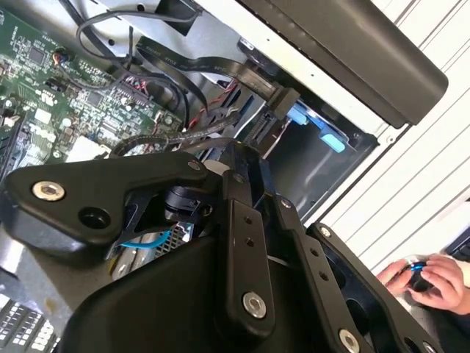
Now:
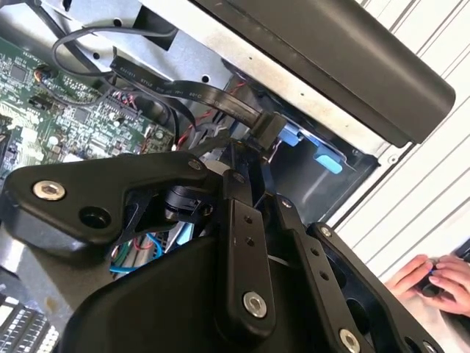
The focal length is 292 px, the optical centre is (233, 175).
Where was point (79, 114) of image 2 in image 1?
[92, 97]
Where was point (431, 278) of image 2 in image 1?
[422, 273]
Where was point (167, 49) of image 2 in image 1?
[185, 35]
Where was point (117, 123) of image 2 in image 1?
[128, 108]
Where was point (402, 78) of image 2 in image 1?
[401, 64]
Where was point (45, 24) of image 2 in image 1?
[64, 9]
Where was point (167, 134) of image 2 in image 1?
[175, 120]
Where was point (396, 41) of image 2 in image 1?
[400, 33]
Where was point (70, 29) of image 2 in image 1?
[88, 14]
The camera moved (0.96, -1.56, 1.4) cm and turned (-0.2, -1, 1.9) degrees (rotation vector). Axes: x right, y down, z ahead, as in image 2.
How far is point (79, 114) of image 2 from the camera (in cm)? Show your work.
In image 1: (92, 97)
Lens distortion: small
Corrected for the turn = (92, 97) rotated by (0.2, 1, -1.9) degrees = (96, 101)
Disparity in x = 96 - 79 = 17 px
Pixels from centre = 96 - 233 = -137 px
Depth = (focal length · move right - pixels from centre · move ahead) / disparity = (292 · 0.96 - (-137) · 1.4) / 17 = (280.32 - (-191.8)) / 17 = 472.12 / 17 = 27.8 cm
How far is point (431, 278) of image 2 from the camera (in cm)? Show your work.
In image 1: (422, 273)
Lens distortion: small
Corrected for the turn = (422, 273) rotated by (0.2, 1, -1.9) degrees = (432, 267)
Disparity in y = 267 - 278 = -11 px
Pixels from centre = 267 - 175 = 92 px
Depth = (focal length · move down - pixels from centre · move ahead) / disparity = (292 · (-1.56) - 92 · 1.4) / (-11) = (-455.52 - 128.8) / (-11) = -584.32 / (-11) = 53.1 cm
